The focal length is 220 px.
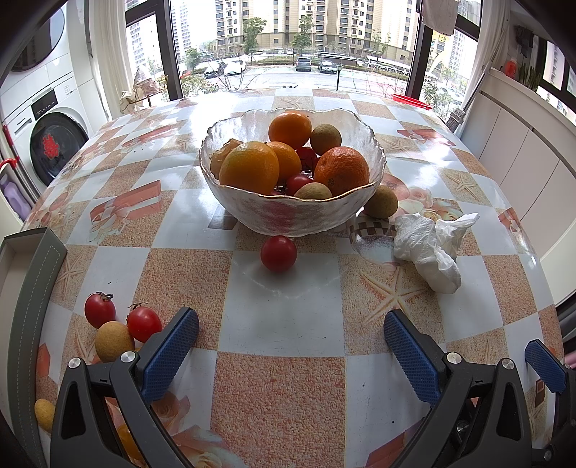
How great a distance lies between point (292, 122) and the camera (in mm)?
153

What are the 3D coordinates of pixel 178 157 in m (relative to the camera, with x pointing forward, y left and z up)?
(0.211, 0.124, 0.099)

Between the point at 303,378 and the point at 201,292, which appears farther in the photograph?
the point at 201,292

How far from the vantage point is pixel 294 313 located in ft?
0.380

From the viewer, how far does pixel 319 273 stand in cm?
13.1

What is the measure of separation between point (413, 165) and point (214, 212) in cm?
20.8

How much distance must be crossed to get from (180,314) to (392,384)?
114mm

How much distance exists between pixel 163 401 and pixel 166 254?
9.6 centimetres

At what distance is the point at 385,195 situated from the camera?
142mm

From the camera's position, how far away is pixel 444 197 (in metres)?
0.174

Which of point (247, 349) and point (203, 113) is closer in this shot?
point (247, 349)

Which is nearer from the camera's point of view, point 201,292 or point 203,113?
point 201,292

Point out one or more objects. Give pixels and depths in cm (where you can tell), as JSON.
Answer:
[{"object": "yellow-brown fruit", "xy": [114, 340], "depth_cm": 8.0}, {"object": "brown round fruit", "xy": [380, 201], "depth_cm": 14.3}, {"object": "crumpled white tissue", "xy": [430, 248], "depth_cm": 10.7}, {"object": "glass bowl", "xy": [298, 215]}]

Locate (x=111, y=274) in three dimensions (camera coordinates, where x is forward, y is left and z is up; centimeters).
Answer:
(12.6, 13.3, -2.1)

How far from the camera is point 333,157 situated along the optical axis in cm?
12.9

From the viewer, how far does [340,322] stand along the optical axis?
11.3 cm

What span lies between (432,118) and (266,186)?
0.399 meters

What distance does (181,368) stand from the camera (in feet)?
0.311
